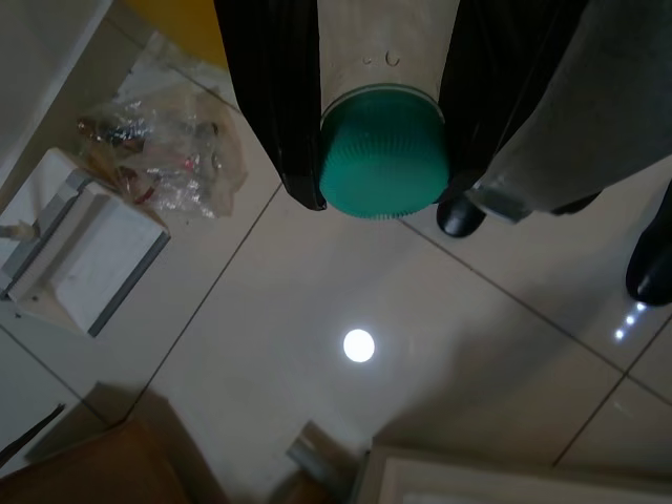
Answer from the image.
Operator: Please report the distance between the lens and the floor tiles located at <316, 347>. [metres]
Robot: 0.637 m or so.
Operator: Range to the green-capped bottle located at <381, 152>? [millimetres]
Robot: It's about 80 mm away.
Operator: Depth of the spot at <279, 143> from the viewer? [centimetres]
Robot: It's roughly 7.7 cm from the lens.
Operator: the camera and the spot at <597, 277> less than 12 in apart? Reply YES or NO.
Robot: NO
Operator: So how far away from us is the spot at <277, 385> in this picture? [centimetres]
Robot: The spot at <277, 385> sits about 64.7 cm away.
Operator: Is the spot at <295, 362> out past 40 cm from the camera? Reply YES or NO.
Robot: YES
